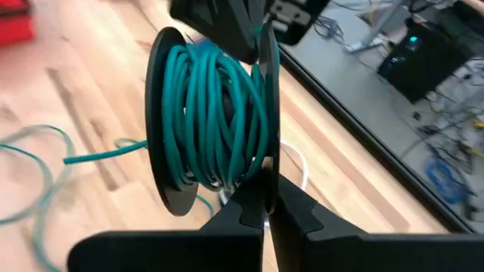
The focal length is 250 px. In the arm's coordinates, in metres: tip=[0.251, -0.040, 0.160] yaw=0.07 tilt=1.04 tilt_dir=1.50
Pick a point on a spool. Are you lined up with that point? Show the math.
Spool: at (178, 199)
Where the gripper would land if lowered straight down: (213, 261)
Error right in the picture ≈ -0.037 m
Error up in the picture ≈ -0.008 m, after correcting for the viewing angle (in raw pixels, the point is above the landing spot)
Picture right, in the arm's axes = (cos(yaw), sin(yaw)) = (cos(0.07), sin(0.07)) = (0.998, 0.070)
Picture up, in the arm's axes = (-sin(yaw), cos(yaw)) = (-0.070, 0.998)
Move = error right · picture right + error up · picture up = -0.037 · (0.998, 0.070) + (-0.008) · (-0.070, 0.998) = (-0.036, -0.011) m
Goal = tip + move = (0.251, -0.040) + (-0.036, -0.011) = (0.215, -0.051) m
Length of the move = √((-0.036)² + (-0.011)²) = 0.038 m
Lined up (within 0.02 m)? 0.038 ≥ 0.02, so no
